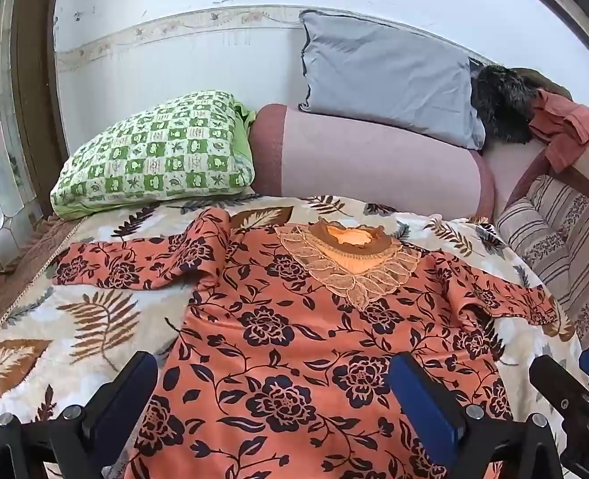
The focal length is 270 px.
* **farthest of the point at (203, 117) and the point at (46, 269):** point at (203, 117)
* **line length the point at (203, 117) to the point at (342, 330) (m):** 0.572
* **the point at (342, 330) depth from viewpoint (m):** 0.359
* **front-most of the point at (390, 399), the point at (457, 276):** point at (390, 399)
